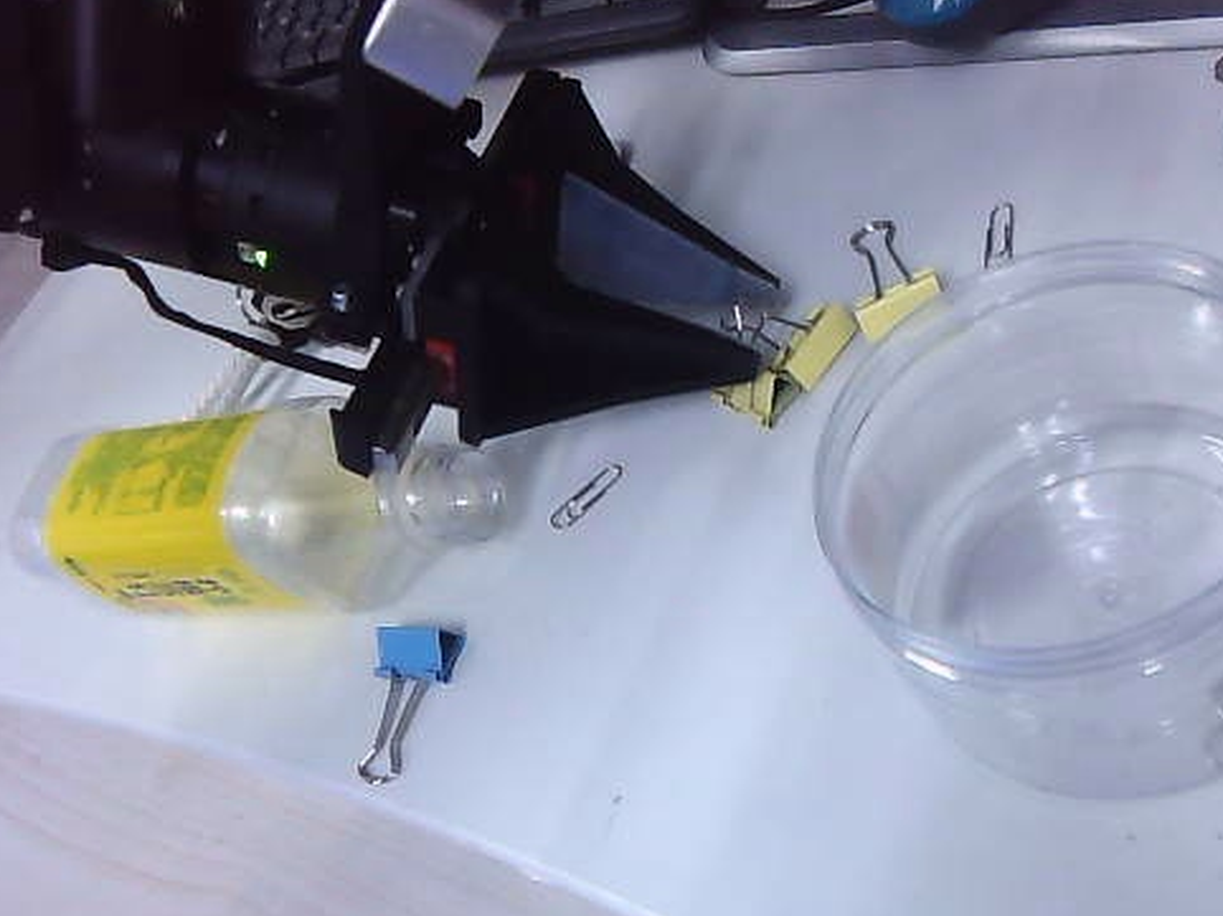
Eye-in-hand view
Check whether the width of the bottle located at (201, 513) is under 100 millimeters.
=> Yes
